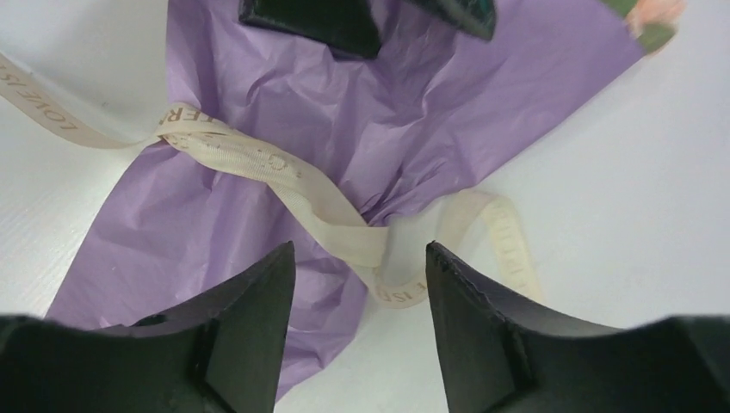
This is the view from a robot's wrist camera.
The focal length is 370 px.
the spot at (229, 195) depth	20.1 centimetres
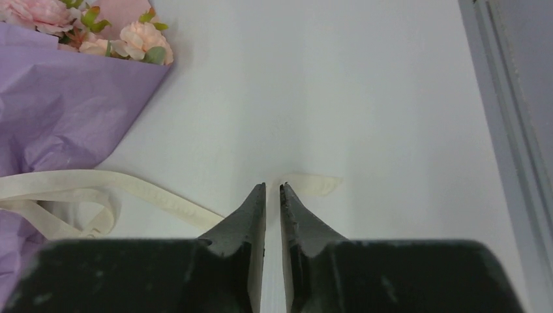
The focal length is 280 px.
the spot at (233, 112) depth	37.0 centimetres
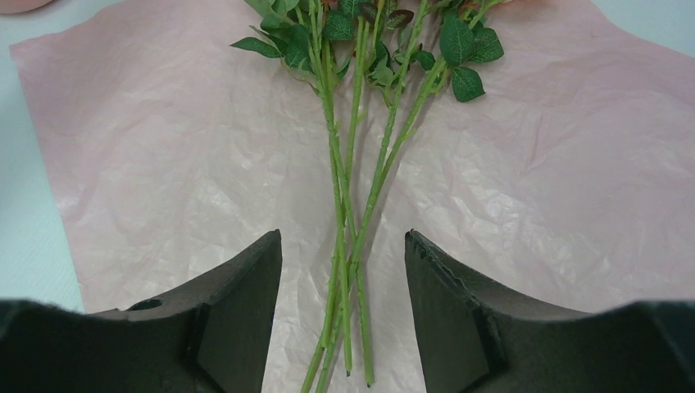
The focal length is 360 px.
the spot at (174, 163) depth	30.5 centimetres
